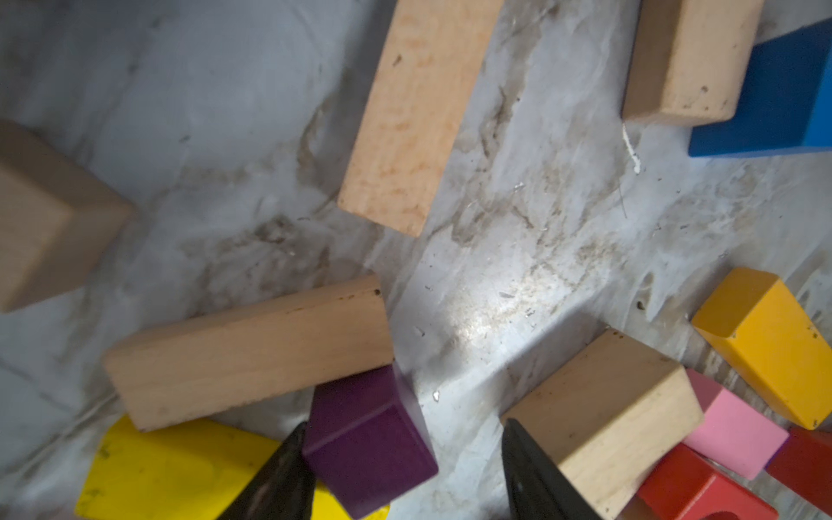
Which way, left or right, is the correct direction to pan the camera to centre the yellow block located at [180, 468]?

left

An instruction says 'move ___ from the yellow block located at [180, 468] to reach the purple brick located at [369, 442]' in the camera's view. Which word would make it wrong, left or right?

left

